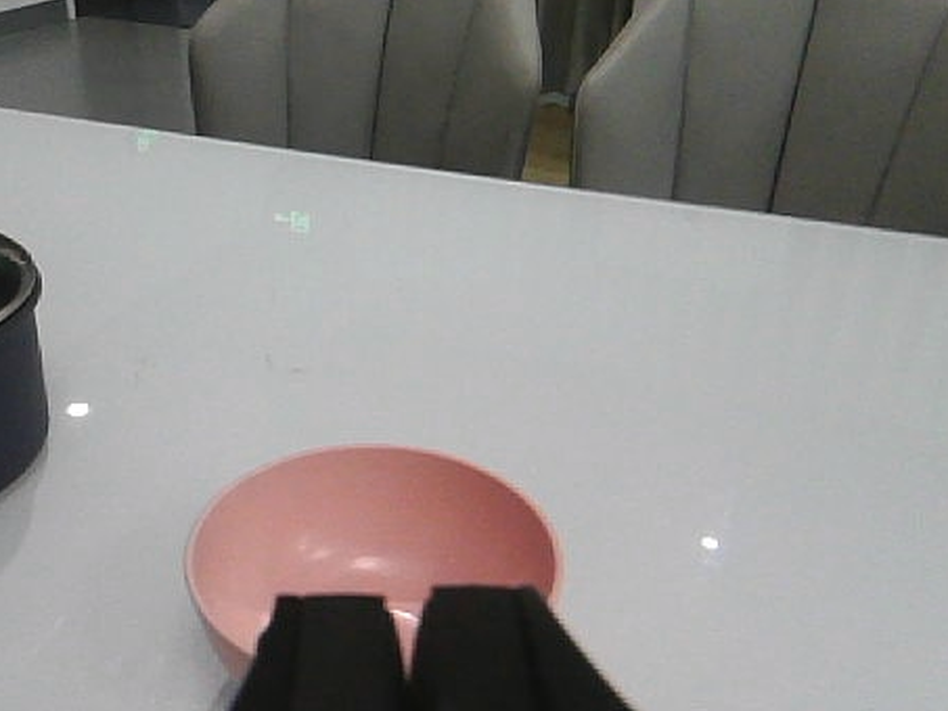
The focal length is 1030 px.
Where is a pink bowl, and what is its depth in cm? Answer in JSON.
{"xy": [386, 521], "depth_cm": 42.5}
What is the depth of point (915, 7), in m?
1.140
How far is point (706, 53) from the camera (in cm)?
121.3
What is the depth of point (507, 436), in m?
0.543
